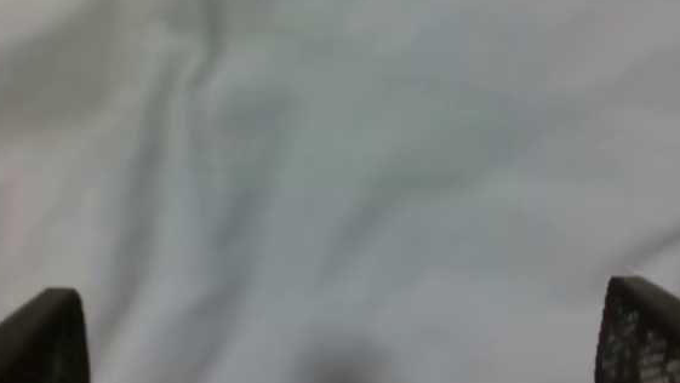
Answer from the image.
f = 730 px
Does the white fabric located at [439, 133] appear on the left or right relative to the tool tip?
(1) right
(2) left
(1)
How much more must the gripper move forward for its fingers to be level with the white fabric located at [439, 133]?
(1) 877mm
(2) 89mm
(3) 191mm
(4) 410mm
(2)
